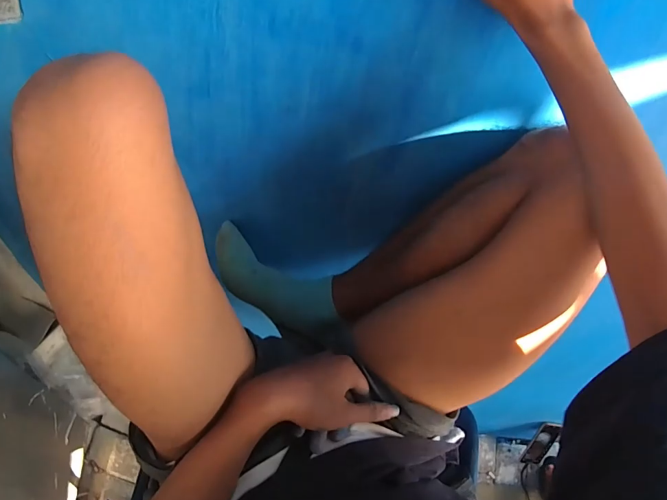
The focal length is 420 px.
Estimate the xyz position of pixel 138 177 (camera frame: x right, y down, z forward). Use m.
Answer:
(-0.103, -0.040, 0.205)

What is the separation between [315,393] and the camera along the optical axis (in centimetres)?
34.9

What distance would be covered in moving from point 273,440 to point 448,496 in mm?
200

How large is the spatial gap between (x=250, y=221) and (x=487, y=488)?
91.8 centimetres

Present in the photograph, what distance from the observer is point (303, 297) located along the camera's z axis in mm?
538

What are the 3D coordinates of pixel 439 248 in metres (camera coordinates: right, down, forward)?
(0.103, -0.002, 0.402)

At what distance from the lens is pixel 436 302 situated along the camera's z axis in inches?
15.41

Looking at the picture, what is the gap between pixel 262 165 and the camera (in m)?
0.477

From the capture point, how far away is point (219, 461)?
0.324m

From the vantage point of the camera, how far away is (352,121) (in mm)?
414

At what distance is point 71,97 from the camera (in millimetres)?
170

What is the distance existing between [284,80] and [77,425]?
0.891m

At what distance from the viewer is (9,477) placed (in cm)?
54.9

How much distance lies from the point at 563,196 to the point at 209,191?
411 mm

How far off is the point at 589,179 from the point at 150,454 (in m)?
0.487

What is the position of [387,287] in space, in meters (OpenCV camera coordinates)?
(0.058, 0.040, 0.450)

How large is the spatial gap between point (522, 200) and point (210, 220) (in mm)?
397

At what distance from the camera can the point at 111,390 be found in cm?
26.0
